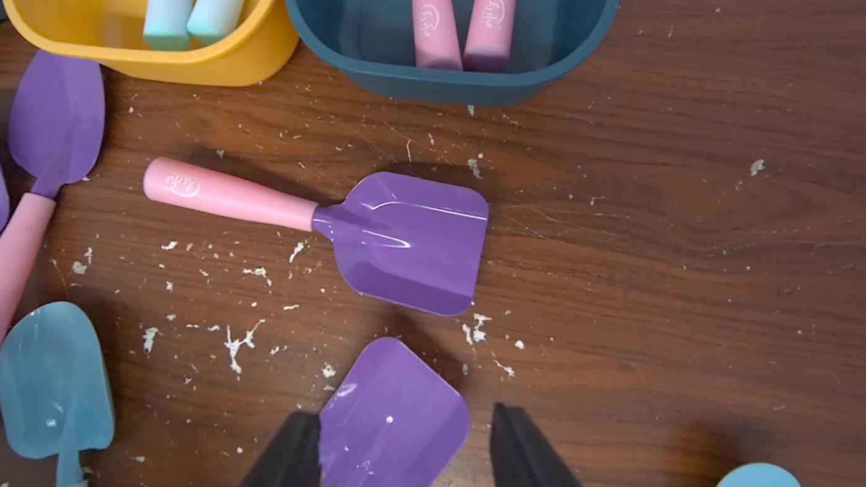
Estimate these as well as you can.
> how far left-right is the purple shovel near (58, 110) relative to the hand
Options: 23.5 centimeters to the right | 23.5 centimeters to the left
23.5 centimeters to the left
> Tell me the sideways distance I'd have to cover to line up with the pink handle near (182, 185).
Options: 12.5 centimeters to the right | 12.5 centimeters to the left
12.5 centimeters to the left
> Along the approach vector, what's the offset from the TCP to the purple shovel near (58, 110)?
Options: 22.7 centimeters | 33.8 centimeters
22.7 centimeters
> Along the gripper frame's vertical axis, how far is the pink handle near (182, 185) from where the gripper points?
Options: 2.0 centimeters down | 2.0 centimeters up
2.0 centimeters down
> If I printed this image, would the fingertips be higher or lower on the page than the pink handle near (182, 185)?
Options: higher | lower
lower
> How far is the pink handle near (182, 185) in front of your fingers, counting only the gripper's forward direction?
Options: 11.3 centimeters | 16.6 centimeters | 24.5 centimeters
16.6 centimeters
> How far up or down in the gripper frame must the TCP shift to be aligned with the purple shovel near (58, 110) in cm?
0.6 centimeters up
